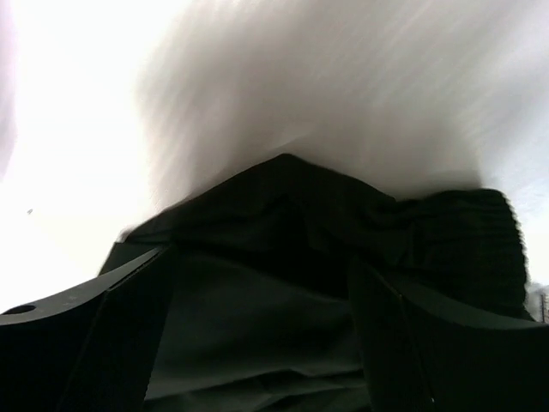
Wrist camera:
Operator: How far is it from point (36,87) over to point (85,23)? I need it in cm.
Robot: ~2.9 cm
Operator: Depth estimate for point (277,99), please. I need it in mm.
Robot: ~108 mm
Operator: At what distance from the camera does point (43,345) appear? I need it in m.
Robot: ~0.063 m
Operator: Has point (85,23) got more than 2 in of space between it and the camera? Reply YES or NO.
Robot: YES
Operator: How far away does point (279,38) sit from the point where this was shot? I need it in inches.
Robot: ~3.8 in
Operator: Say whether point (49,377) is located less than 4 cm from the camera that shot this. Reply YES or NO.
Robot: NO
